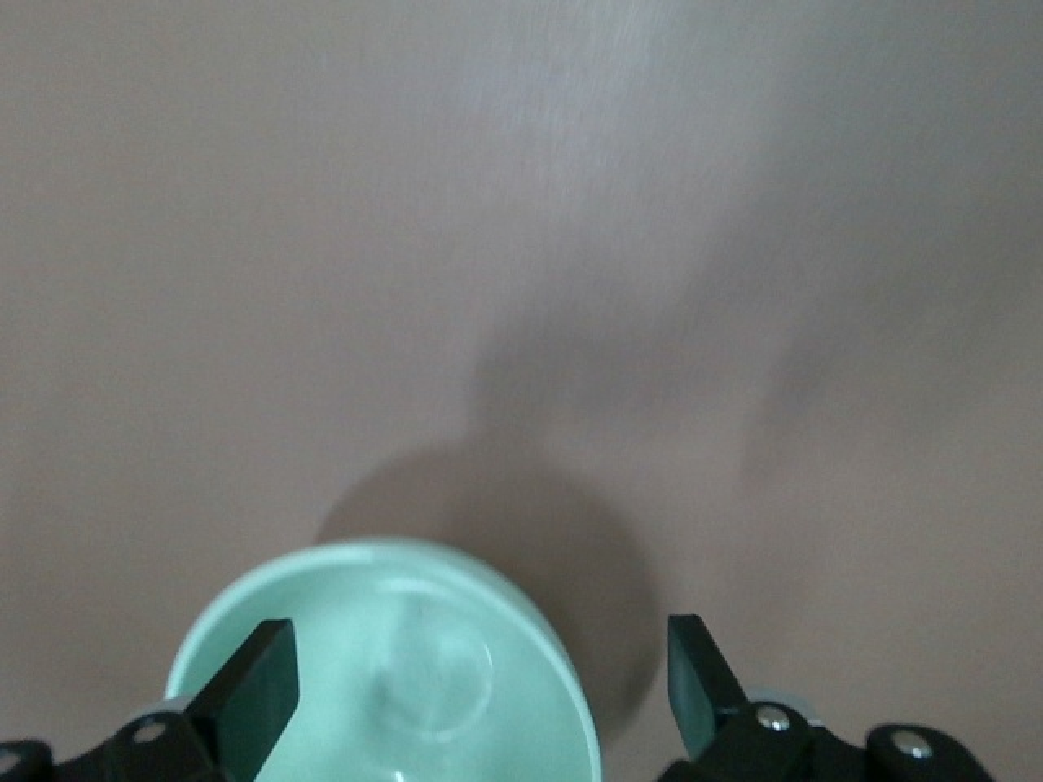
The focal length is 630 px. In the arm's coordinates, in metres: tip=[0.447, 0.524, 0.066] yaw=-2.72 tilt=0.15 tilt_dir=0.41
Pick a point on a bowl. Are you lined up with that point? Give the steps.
Bowl: at (393, 686)
Where the gripper would land: (499, 587)
Gap right in the image ≈ -0.046 m
Gap up in the image ≈ -0.054 m
Image right, in the arm's axes = (cos(yaw), sin(yaw)) = (cos(-2.72), sin(-2.72)) = (-0.912, -0.409)
Image up, in the arm's axes = (-sin(yaw), cos(yaw)) = (0.409, -0.912)
Move = gap right × image right + gap up × image up = -0.046 × (-0.912, -0.409) + (-0.054) × (0.409, -0.912) = (0.020, 0.068) m
Target = tip + move = (0.447, 0.524) + (0.020, 0.068) = (0.467, 0.592) m
Length of the move = √(0.020² + 0.068²) = 0.071 m
Lined up (within 0.02 m)? 0.071 ≥ 0.02, so no
